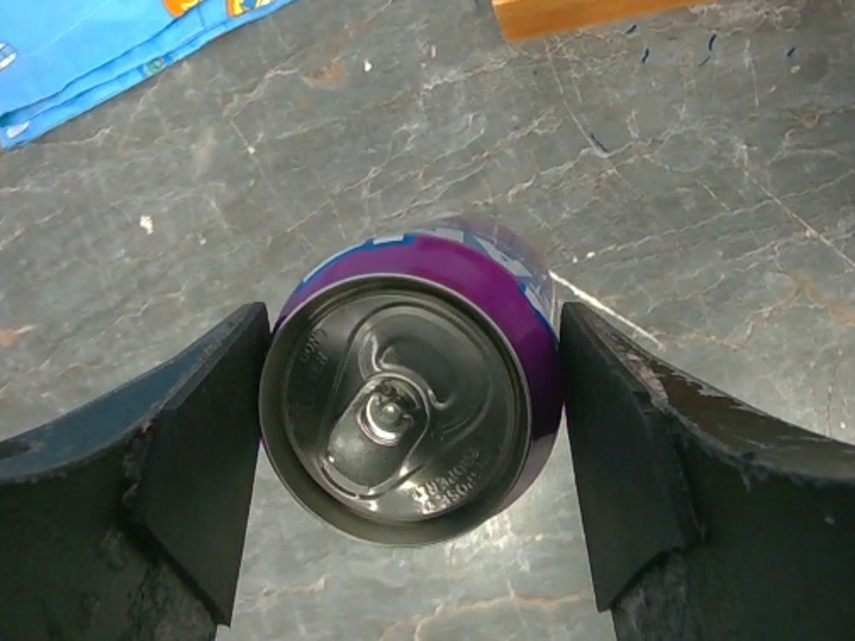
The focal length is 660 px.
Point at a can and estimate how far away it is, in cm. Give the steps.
Position in the image: (413, 379)
Edge pixels: (402, 235), (418, 545)
Apparent size = √((418 − 402)² + (545 − 235)²) = 310 px
Physical size ≈ 6.0 cm
Distance = focal length × physical size ÷ apparent size = 660 × 6.0 ÷ 310 = 12.8 cm
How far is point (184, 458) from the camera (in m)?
0.092
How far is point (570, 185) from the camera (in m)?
0.296
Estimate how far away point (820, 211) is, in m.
0.271
